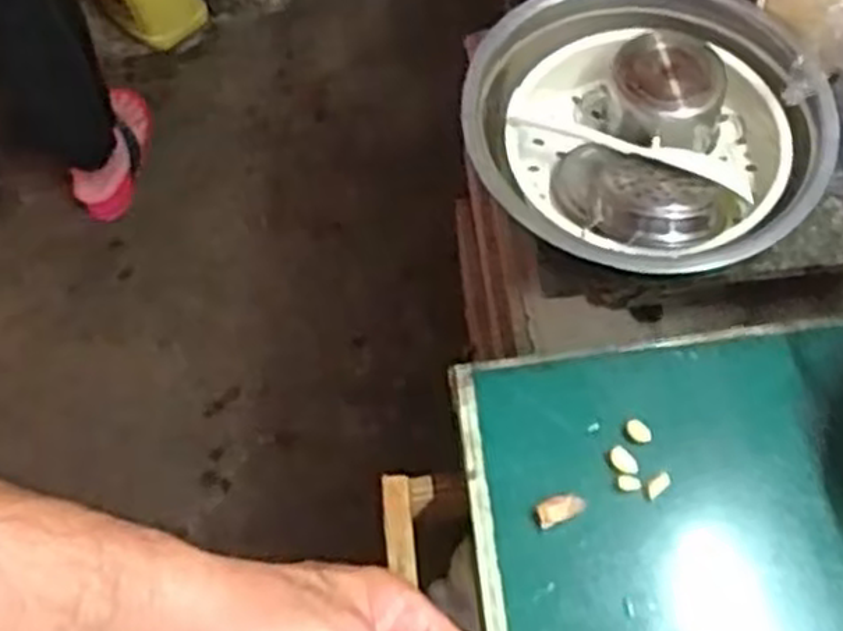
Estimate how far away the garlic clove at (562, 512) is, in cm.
57.8
